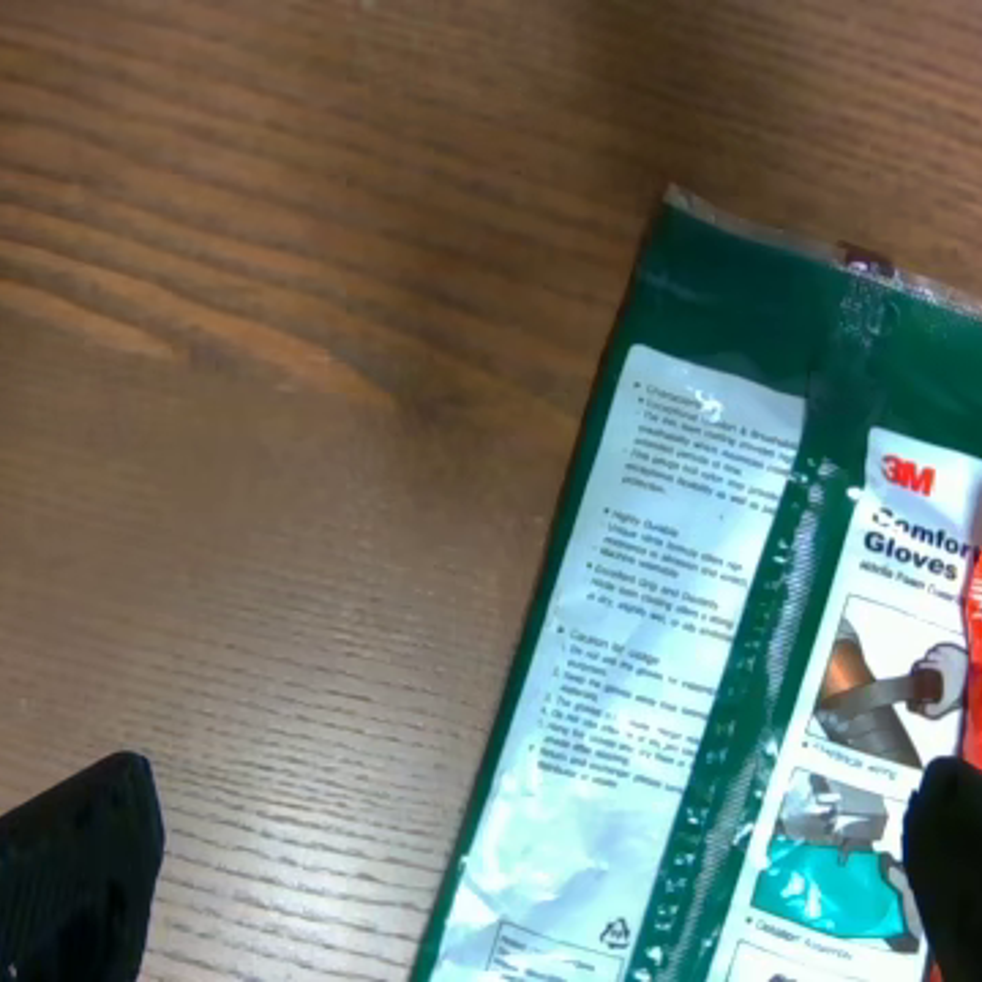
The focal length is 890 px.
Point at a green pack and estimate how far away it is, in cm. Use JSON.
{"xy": [833, 413], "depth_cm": 24.5}
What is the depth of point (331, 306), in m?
0.247
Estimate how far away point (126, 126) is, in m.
0.245
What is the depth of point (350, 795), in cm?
24.2
